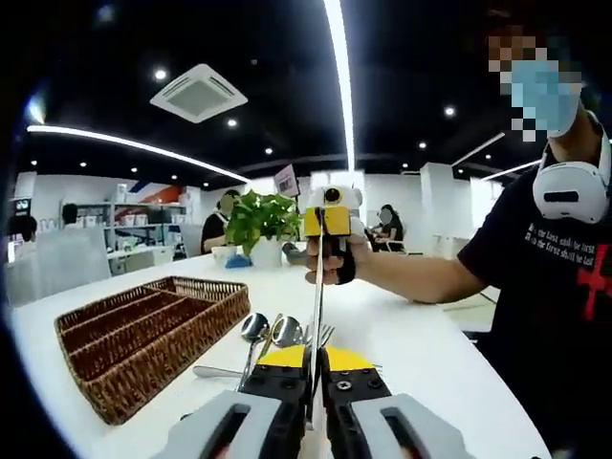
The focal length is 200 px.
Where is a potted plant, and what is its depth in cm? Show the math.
Location: (262, 220)
Edge pixels: (230, 217), (289, 238)
Size in the image = sqrt((289 - 230)^2 + (238 - 217)^2) = 63 px
Real size ≈ 24.3 cm
Depth = focal length * real size / size in the image = 200 * 24.3 / 63 = 77.1 cm
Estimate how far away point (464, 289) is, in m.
0.313
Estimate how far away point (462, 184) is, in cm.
326.5
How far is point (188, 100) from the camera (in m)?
1.355
